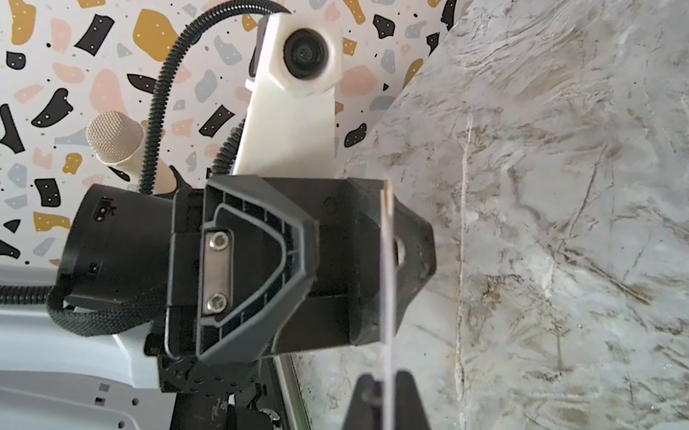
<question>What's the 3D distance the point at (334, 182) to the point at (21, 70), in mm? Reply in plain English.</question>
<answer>About 564 mm.</answer>
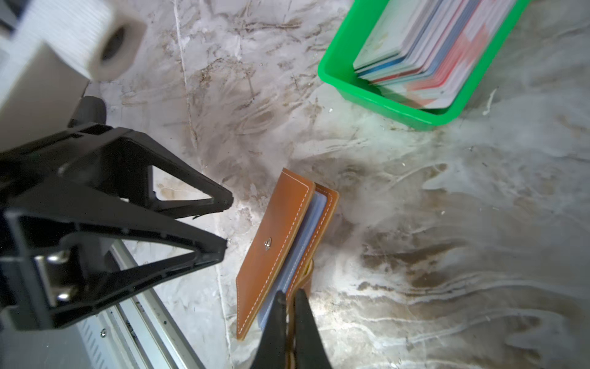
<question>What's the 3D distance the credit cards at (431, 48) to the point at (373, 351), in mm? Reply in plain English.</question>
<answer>About 192 mm.</answer>
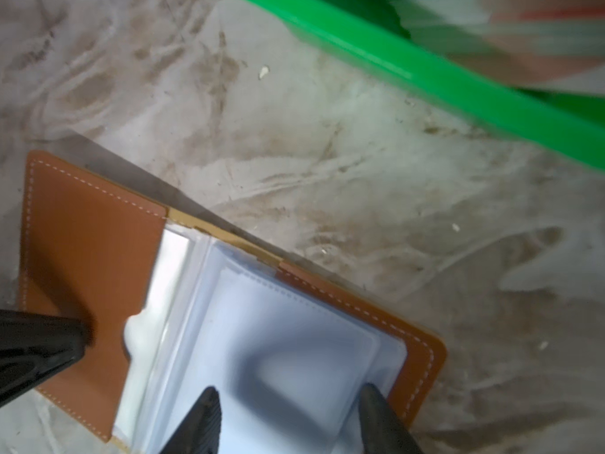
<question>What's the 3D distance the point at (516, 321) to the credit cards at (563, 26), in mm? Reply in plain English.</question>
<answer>About 71 mm.</answer>
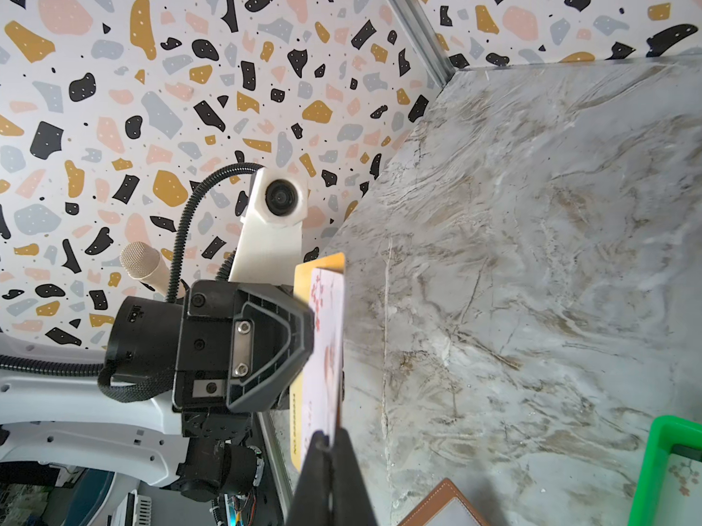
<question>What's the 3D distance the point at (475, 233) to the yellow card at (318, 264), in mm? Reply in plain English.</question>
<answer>About 375 mm.</answer>
